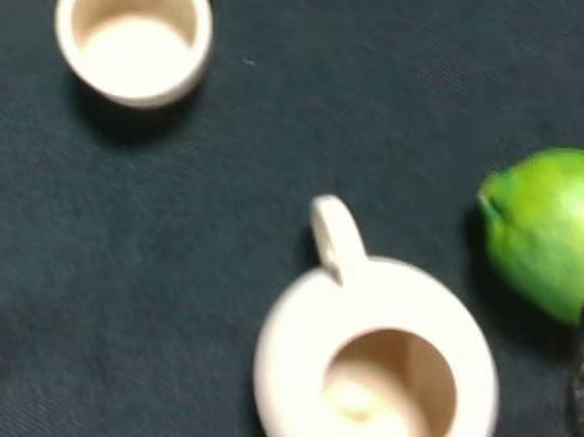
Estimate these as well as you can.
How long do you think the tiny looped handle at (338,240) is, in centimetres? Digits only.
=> 3.4
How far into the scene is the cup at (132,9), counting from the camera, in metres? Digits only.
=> 0.323
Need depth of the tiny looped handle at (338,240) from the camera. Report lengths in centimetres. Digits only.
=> 28.4
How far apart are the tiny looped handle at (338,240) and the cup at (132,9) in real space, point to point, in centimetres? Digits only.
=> 12.5
